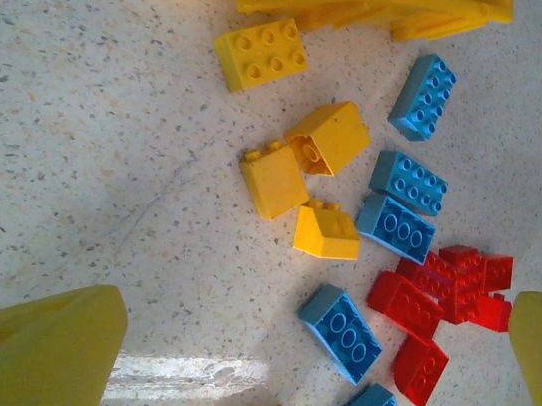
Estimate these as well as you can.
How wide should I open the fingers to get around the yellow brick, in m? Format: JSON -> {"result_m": 0.031}
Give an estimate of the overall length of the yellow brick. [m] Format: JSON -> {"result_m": 0.052}
